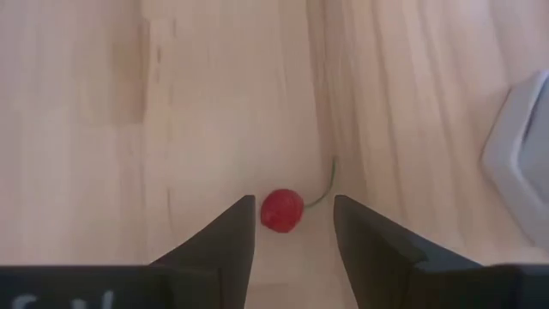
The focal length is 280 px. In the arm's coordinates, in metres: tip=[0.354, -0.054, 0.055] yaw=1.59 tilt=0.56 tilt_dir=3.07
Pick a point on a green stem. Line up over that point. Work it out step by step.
Green stem: at (313, 204)
Going straight down, the gripper lands at: (285, 206)
Error right in the picture ≈ 0.019 m
Error up in the picture ≈ 0.002 m
Picture right, in the arm's axes = (cos(yaw), sin(yaw)) = (cos(1.59), sin(1.59)) = (-0.019, 1.000)
Picture up, in the arm's axes = (-sin(yaw), cos(yaw)) = (-1.000, -0.019)
Move = error right × picture right + error up × picture up = 0.019 × (-0.019, 1.000) + 0.002 × (-1.000, -0.019) = (-0.002, 0.019) m
Target = tip + move = (0.354, -0.054) + (-0.002, 0.019) = (0.352, -0.035) m
Length of the move = √((-0.002)² + 0.019²) = 0.019 m
Lined up already (within 0.02 m)? 0.019 < 0.02, so yes
